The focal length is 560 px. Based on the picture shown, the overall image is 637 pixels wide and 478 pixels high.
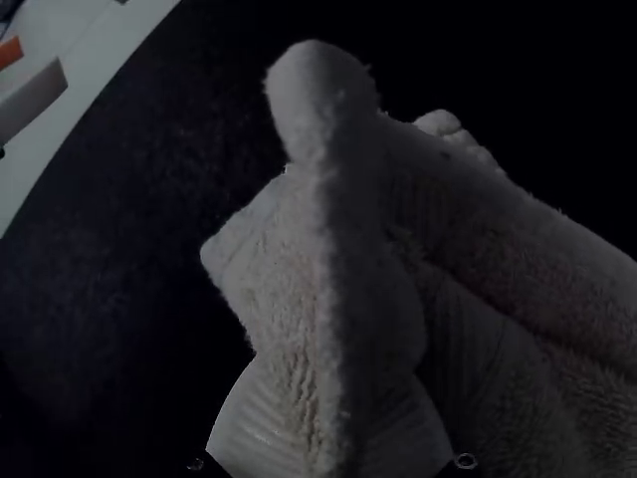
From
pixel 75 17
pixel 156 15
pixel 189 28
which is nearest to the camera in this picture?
pixel 189 28

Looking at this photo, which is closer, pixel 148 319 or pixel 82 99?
pixel 148 319

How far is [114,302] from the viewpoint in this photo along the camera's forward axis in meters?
0.270

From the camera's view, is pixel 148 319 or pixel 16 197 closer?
pixel 148 319

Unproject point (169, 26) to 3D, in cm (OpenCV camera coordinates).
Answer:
(-11.3, -16.1, 35.3)

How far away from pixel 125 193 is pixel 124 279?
0.056 metres

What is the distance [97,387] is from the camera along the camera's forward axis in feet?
0.839

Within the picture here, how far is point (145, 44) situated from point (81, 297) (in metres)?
0.195

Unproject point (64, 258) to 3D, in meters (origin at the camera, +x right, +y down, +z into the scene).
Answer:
(-0.166, 0.006, 0.314)

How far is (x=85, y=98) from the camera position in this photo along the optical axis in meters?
0.422

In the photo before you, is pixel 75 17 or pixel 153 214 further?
pixel 75 17

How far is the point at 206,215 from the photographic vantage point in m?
0.254

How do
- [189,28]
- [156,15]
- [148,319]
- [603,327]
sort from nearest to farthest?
1. [603,327]
2. [148,319]
3. [189,28]
4. [156,15]

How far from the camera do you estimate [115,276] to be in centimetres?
27.7

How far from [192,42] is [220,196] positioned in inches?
5.32

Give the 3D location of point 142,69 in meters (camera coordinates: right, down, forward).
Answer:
(-0.128, -0.126, 0.348)

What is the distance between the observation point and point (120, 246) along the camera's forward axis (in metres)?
0.283

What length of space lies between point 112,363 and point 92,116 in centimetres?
20.4

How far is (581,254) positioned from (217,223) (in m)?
0.166

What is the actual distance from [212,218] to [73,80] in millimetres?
325

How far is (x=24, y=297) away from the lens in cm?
33.1

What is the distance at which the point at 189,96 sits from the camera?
30.0 cm

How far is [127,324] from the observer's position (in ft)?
0.847
